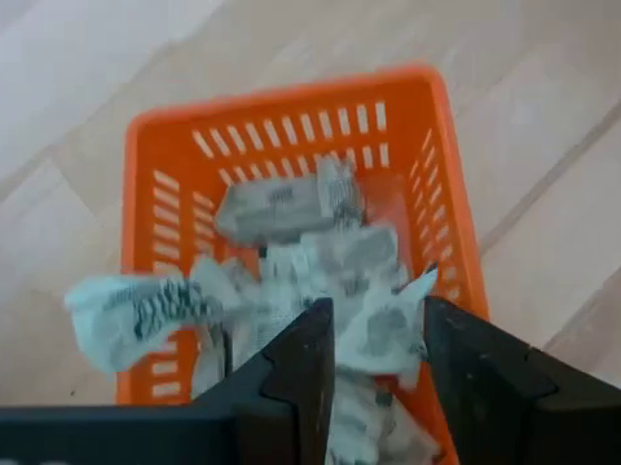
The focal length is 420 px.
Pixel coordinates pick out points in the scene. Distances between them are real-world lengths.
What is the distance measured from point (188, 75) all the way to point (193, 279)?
13.1cm

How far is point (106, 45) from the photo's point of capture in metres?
0.245

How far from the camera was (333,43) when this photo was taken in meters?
0.216

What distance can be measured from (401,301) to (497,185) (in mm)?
79

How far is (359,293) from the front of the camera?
0.151 meters

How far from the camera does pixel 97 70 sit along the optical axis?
242 mm

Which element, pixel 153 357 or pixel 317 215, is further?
pixel 317 215

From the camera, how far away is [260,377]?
2.58 inches

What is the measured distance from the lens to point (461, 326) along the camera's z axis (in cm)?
8.4

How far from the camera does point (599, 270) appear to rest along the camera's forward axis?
0.164 meters

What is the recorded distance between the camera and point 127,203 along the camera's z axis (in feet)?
0.495

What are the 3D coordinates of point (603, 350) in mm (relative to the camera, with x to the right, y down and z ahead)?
(116, 47, 156)

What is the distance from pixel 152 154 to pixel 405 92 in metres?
0.096

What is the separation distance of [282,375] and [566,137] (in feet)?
0.579

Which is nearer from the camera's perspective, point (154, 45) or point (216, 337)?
point (216, 337)

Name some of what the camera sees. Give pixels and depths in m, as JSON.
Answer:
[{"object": "crumpled packet", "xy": [373, 323], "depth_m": 0.142}, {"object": "bin", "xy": [430, 207], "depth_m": 0.154}]

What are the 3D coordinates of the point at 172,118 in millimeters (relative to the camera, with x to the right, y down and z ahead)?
(-50, -42, 156)

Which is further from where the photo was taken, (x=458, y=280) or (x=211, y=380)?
(x=211, y=380)
